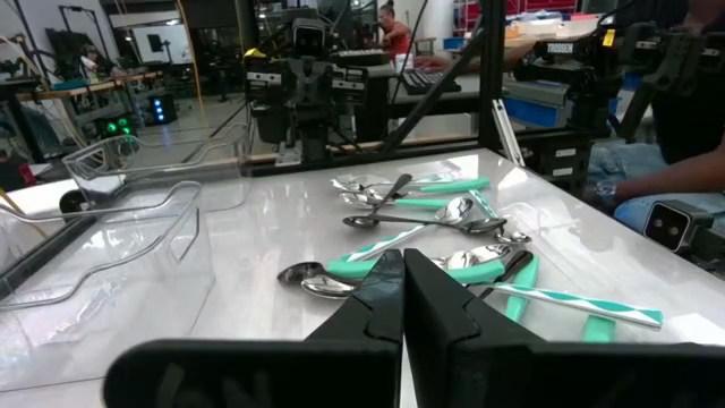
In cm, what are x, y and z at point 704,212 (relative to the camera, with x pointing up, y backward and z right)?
(-0.6, -35.7, 33.3)

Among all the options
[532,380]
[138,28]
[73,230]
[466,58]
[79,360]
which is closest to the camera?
[532,380]

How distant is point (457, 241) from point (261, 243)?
0.244 meters

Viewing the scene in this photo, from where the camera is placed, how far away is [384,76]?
105.6 centimetres

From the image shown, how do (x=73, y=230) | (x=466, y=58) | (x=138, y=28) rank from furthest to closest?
(x=138, y=28) > (x=466, y=58) > (x=73, y=230)

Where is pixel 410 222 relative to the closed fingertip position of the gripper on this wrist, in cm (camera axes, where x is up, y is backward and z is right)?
(-0.2, -38.1, 5.0)

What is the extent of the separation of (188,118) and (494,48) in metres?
4.012

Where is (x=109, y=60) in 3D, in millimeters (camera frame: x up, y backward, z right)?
(1424, -3540, -2499)

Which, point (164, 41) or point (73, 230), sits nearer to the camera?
point (73, 230)

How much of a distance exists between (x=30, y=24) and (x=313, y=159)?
394.6 cm

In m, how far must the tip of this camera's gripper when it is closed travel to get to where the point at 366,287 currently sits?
0.031

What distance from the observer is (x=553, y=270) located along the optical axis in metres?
0.373

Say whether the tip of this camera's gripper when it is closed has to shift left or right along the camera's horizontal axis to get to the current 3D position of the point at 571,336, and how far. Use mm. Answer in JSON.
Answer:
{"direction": "right", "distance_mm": 156}

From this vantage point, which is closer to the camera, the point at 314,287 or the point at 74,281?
the point at 314,287

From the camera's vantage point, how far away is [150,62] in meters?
3.725

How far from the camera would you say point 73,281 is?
41.3 centimetres

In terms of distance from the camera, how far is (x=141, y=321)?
13.64 inches

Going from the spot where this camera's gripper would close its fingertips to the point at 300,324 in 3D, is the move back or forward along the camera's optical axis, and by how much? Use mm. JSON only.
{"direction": "forward", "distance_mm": 220}

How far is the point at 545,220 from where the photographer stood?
467 millimetres

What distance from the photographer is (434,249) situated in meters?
0.425

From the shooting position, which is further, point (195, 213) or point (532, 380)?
point (195, 213)

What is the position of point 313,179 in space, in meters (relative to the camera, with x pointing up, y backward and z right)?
(0.049, -0.662, -0.094)

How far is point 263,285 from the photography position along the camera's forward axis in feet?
1.269

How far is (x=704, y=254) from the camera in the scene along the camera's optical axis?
0.358 metres

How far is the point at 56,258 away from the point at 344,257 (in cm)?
37.2

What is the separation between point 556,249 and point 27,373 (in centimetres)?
50.8

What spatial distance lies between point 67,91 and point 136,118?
615mm
